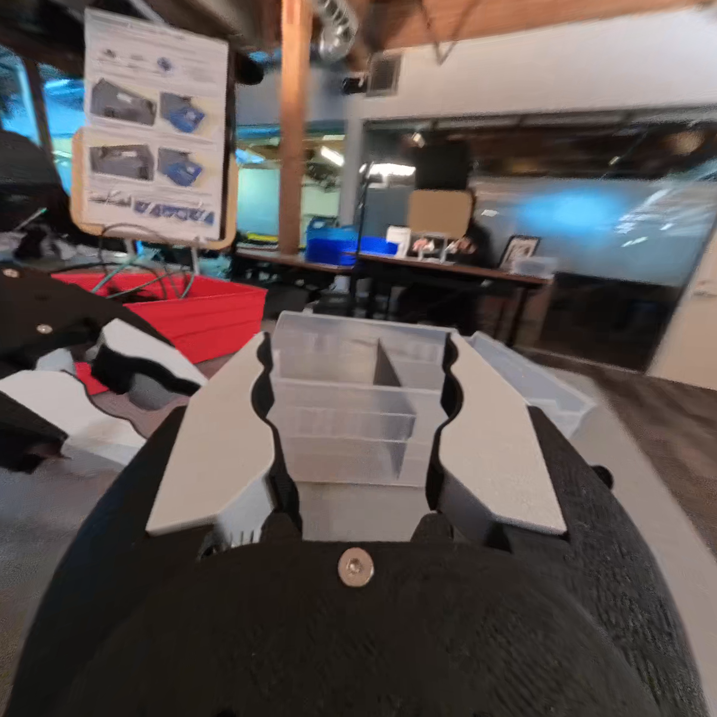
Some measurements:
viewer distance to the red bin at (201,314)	0.42 meters
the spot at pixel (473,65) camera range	3.17 meters
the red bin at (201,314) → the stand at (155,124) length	0.58 meters
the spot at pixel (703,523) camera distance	1.27 meters
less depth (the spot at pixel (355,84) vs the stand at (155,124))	The stand at (155,124)
